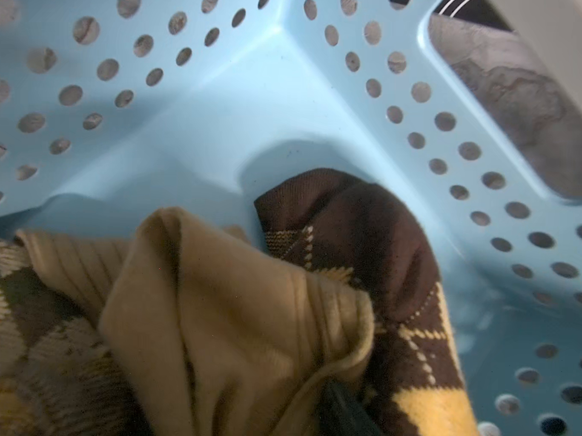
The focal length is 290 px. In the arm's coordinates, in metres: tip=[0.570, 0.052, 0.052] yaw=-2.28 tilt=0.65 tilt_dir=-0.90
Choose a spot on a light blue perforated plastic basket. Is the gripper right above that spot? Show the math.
Light blue perforated plastic basket: at (213, 125)
Where the gripper would land: (254, 397)
Offset right in the image ≈ -0.015 m
Offset up in the image ≈ 0.105 m
Image right, in the arm's axes = (cos(yaw), sin(yaw)) = (cos(-2.28), sin(-2.28)) = (-0.651, -0.759)
Image up, in the arm's axes = (-sin(yaw), cos(yaw)) = (0.759, -0.651)
Move = offset right · image right + offset up · image up = -0.015 · (-0.651, -0.759) + 0.105 · (0.759, -0.651) = (0.089, -0.057) m
New position = tip + move = (0.570, 0.052) + (0.089, -0.057) = (0.659, -0.005) m
Length of the move = √(0.089² + (-0.057)²) = 0.106 m
Lined up (within 0.02 m)? 0.106 ≥ 0.02, so no
